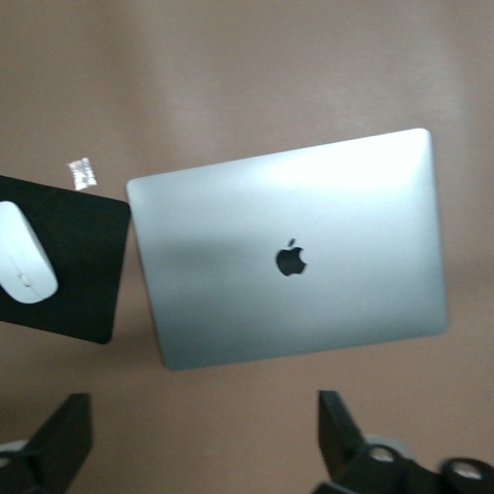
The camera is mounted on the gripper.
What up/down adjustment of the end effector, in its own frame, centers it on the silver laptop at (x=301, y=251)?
0.040 m up
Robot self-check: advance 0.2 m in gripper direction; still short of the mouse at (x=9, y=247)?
Yep
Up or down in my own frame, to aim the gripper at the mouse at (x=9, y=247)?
Up
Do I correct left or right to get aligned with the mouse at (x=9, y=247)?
Left
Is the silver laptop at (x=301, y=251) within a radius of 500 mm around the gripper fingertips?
Yep
